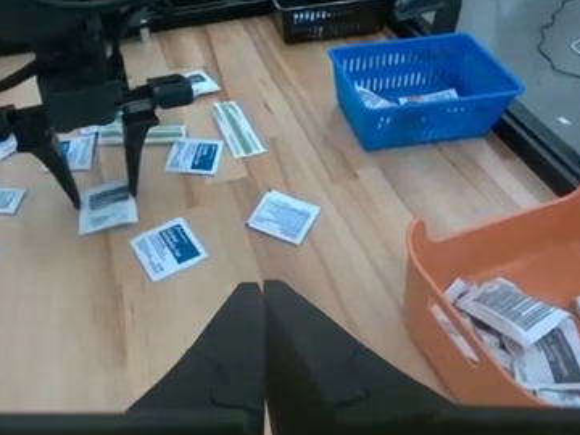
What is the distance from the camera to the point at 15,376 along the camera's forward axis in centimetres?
33.4

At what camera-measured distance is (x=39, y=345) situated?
35.1 cm

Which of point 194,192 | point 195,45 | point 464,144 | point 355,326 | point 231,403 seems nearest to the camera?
point 231,403

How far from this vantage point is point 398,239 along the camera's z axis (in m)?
0.44

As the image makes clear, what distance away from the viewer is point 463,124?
0.52 meters

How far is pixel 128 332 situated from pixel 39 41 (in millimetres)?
208

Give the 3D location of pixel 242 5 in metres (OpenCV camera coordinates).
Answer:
(-0.065, -0.283, 0.692)

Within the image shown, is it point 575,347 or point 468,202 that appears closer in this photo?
point 575,347

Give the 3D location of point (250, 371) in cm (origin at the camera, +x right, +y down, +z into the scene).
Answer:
(-0.5, 2.0, 6.7)

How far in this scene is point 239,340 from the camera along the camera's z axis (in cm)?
7.5

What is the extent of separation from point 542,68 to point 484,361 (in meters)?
2.27

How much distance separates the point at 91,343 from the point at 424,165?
33.6cm

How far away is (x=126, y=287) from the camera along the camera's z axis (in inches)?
15.37

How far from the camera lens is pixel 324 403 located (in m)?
0.06

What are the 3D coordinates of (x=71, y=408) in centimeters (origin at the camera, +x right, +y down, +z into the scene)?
(-14.2, 12.5, 32.2)

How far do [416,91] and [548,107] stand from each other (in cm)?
170.9

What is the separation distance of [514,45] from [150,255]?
236.4 cm

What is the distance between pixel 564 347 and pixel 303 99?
0.34 meters

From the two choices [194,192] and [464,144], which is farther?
[464,144]

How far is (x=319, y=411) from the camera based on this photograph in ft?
0.22

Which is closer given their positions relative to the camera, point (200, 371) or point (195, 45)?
point (200, 371)

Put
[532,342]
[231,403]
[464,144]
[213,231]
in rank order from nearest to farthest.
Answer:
[231,403], [532,342], [213,231], [464,144]

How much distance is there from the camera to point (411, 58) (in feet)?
1.87
